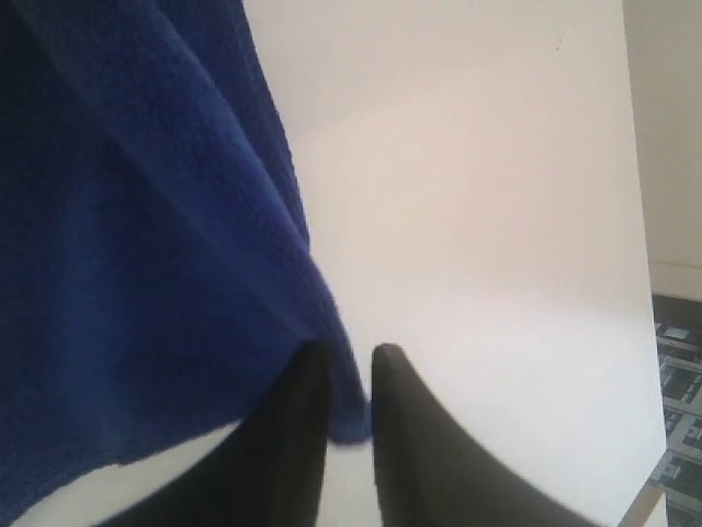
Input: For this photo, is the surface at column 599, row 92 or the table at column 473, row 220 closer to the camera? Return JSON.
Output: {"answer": "table at column 473, row 220"}
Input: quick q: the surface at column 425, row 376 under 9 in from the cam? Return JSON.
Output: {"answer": false}
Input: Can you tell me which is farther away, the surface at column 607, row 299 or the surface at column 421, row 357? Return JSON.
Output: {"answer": "surface at column 607, row 299"}
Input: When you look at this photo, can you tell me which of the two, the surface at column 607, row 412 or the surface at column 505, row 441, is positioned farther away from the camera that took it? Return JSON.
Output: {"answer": "surface at column 607, row 412"}
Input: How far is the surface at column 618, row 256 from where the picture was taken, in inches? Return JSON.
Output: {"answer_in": 16.7}
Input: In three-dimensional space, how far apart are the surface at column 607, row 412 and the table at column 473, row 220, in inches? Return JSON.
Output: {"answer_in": 9.3}
